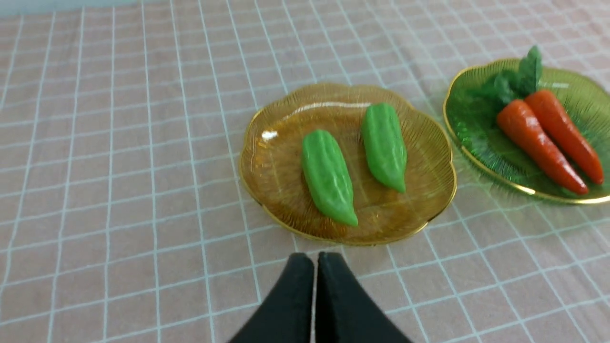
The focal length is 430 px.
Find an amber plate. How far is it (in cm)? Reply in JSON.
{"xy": [325, 106], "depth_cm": 55.1}
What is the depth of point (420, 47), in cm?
69.3
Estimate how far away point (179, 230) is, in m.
0.468
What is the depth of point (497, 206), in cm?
50.3
